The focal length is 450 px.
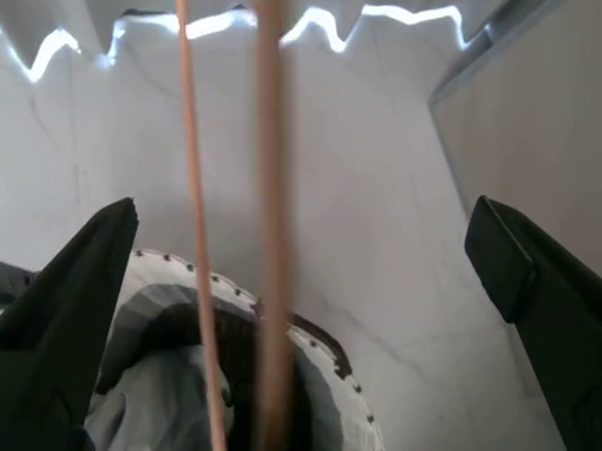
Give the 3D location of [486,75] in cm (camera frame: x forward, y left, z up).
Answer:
(106.7, -43.1, 35.1)

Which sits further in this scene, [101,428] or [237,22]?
[237,22]

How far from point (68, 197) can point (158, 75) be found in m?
0.37

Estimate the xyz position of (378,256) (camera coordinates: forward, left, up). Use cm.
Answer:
(110.7, -18.7, -7.5)

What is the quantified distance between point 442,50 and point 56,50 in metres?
1.03

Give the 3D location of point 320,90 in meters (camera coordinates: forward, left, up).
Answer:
(1.180, -0.049, 0.355)

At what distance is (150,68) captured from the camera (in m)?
1.09

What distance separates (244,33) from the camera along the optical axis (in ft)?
3.80

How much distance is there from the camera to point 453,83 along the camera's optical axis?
1.17 metres

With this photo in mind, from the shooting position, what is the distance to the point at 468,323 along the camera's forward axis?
1.11m

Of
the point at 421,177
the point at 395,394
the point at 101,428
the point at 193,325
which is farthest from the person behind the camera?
the point at 421,177

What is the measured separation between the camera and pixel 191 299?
776mm

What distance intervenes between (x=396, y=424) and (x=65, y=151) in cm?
98.0

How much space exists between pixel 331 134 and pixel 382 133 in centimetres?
14.0

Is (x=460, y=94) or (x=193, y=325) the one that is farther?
(x=460, y=94)

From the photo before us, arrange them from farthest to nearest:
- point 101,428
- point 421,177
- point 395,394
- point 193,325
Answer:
1. point 421,177
2. point 395,394
3. point 193,325
4. point 101,428

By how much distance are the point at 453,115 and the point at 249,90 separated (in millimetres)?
526

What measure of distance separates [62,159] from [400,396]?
37.29 inches

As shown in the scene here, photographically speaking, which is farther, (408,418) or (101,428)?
(408,418)

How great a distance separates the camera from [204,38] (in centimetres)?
114.1

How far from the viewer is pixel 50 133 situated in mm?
998

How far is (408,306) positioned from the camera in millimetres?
1094

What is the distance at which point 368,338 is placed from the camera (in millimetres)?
1058
